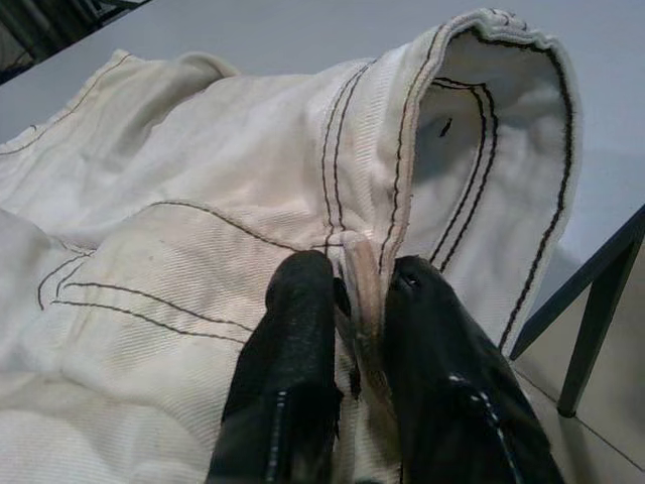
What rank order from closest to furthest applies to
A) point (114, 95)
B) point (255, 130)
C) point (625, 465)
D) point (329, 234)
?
point (329, 234)
point (255, 130)
point (114, 95)
point (625, 465)

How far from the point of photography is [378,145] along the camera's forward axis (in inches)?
3.41

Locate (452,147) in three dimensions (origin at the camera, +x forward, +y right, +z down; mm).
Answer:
(114, 35, -27)

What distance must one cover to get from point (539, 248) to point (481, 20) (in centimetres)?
5.5

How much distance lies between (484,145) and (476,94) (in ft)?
0.047

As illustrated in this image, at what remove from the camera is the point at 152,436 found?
0.262 ft

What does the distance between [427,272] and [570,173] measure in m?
0.052

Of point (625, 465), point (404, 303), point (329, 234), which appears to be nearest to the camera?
point (404, 303)

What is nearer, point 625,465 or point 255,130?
point 255,130

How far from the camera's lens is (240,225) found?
115mm

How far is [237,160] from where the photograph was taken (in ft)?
0.457

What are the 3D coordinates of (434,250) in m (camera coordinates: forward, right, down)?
(0.115, 0.030, 0.002)

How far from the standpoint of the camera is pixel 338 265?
0.088 metres

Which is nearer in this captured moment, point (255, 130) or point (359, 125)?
point (359, 125)

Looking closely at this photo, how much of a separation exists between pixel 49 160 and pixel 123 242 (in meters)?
0.231

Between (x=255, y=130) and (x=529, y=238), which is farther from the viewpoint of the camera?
(x=255, y=130)

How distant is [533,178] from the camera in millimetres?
105

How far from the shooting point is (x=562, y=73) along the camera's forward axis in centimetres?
9.2

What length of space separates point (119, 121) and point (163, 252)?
192 mm

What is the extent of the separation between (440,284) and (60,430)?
0.084 m

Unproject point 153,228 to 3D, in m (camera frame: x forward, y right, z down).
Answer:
(0.110, -0.047, -0.004)

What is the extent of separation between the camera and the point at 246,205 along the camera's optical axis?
127 mm

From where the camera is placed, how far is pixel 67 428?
0.282ft
